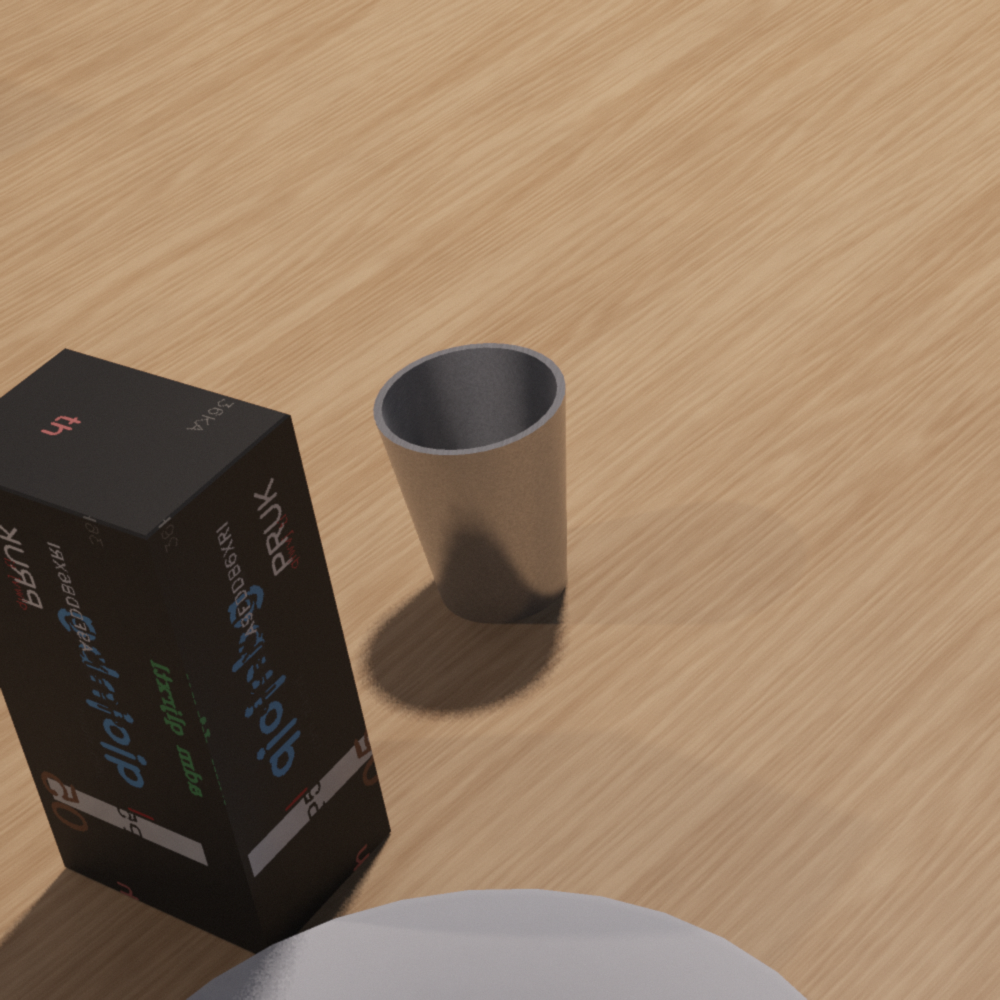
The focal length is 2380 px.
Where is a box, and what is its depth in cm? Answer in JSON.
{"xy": [179, 650], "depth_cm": 67.7}
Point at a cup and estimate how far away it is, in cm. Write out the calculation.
Position in the image: (484, 492)
Edge pixels: (468, 344), (471, 620)
Apparent size = √((471 − 468)² + (620 − 344)²) = 276 px
Physical size ≈ 10.1 cm
Depth = focal length × physical size ÷ apparent size = 2380 × 10.1 ÷ 276 = 87.1 cm
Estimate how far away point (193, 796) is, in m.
0.72
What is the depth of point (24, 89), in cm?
129.7
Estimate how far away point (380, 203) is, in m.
1.14
